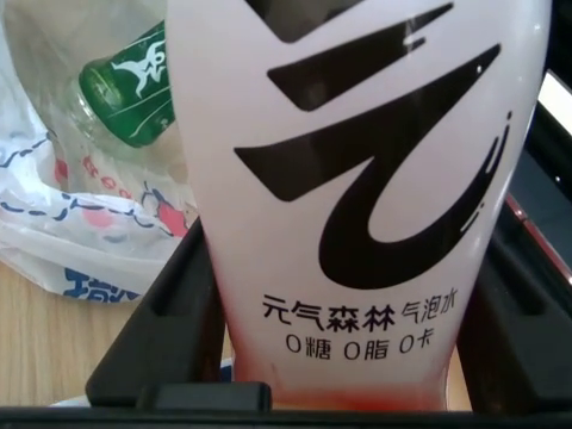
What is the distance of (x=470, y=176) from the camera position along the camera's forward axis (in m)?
0.060

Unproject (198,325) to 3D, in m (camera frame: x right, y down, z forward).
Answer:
(-0.017, 0.022, 0.077)

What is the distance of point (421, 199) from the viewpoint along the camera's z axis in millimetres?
61

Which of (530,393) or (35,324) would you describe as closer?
(530,393)

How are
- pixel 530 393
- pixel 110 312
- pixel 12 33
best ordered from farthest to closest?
pixel 12 33, pixel 110 312, pixel 530 393

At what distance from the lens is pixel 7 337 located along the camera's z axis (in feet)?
0.520

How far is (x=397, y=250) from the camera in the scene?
65 mm

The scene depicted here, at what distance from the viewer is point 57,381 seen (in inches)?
6.54

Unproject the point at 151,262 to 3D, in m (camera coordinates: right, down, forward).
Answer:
(-0.066, 0.024, 0.194)

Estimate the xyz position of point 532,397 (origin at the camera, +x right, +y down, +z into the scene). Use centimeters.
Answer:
(4.1, 3.0, 6.2)

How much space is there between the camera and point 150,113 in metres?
0.286

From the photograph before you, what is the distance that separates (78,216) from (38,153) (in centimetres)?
3.8

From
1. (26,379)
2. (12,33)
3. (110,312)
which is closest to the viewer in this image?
(26,379)

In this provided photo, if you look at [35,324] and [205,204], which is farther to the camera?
[35,324]

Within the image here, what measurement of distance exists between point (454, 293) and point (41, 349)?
17.1 cm

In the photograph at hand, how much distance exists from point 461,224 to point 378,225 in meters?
0.016

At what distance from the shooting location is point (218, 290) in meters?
0.090

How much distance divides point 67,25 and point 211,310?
0.309m

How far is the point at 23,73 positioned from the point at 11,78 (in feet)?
0.243

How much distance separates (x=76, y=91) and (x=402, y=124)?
0.291m

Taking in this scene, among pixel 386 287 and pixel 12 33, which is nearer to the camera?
pixel 386 287

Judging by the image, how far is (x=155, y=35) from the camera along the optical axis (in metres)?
0.274

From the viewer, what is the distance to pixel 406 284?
6.9cm
